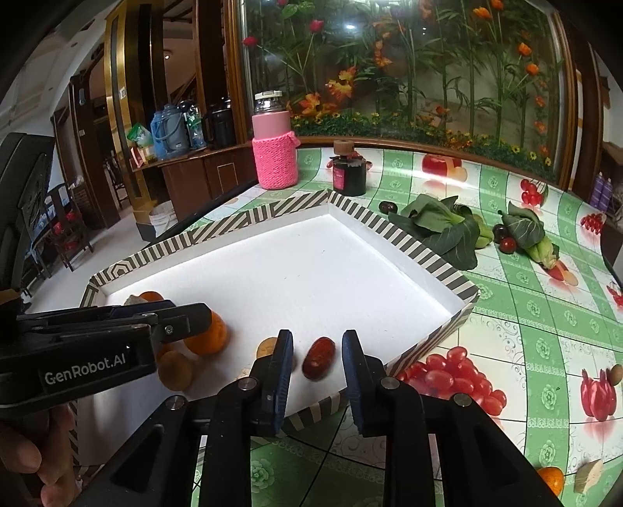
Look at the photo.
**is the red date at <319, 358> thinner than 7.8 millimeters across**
No.

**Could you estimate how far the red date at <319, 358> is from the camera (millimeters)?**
About 146 millimeters.

